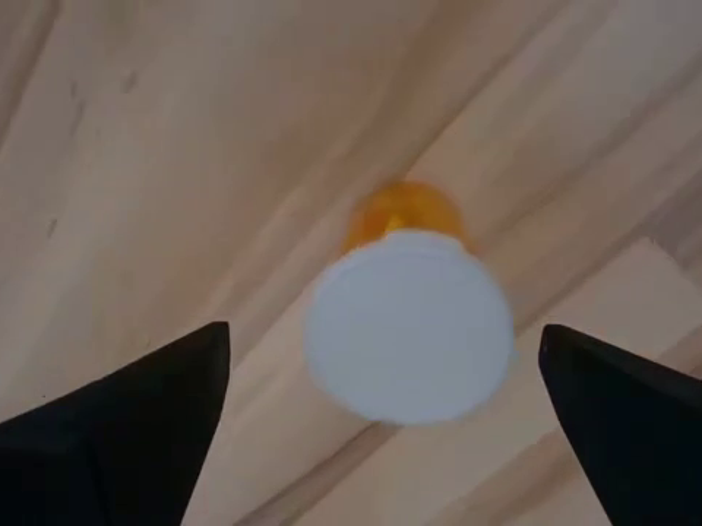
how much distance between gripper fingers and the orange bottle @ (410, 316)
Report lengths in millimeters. 14 millimeters
